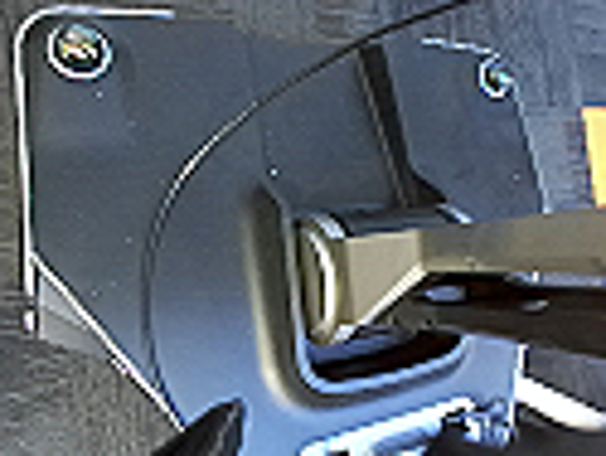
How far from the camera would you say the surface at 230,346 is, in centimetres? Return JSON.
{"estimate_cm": 41.2}

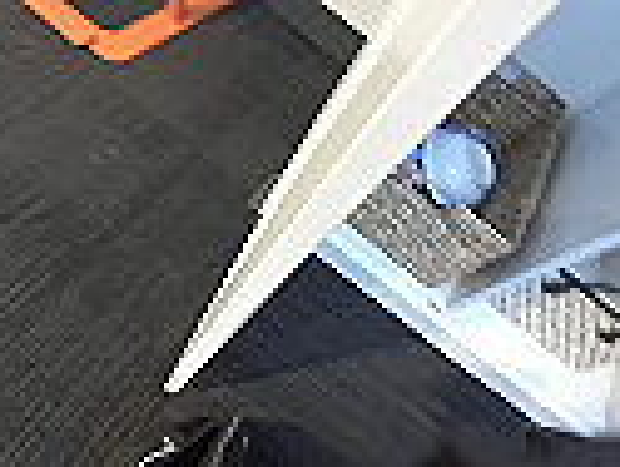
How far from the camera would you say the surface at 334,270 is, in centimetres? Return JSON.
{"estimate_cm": 88.8}

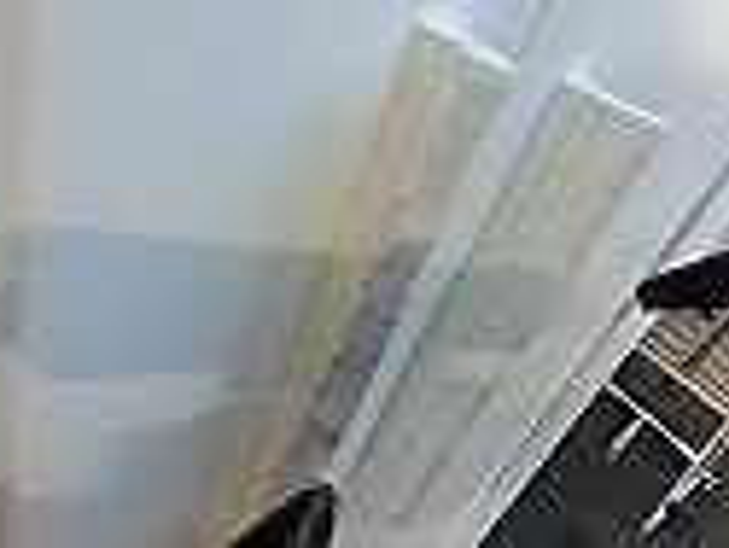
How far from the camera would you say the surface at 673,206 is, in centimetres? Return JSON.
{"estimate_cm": 33.5}

